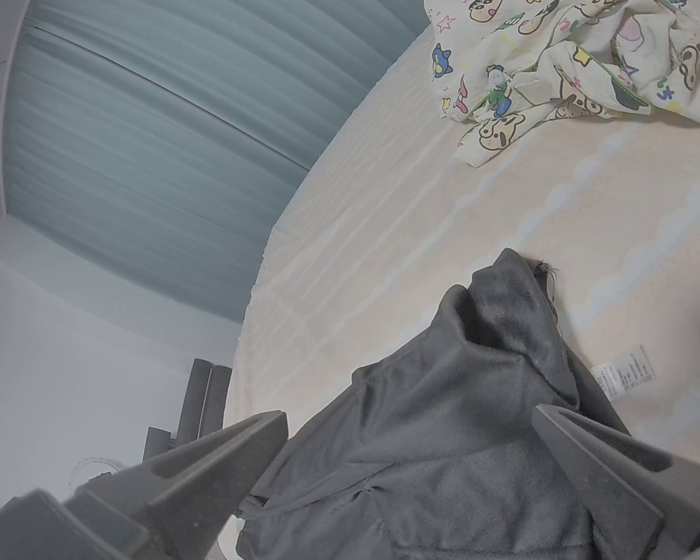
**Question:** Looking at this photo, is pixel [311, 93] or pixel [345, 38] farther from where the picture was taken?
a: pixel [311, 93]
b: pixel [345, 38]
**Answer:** a: pixel [311, 93]

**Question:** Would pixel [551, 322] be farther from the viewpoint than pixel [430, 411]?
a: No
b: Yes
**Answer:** a: No

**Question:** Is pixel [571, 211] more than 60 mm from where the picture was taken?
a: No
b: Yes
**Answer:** b: Yes

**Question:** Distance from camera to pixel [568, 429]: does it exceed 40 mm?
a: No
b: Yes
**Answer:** b: Yes

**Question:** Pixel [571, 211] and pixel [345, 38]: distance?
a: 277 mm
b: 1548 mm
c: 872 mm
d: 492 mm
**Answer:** b: 1548 mm

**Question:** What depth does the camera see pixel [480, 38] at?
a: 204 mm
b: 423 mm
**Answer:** a: 204 mm

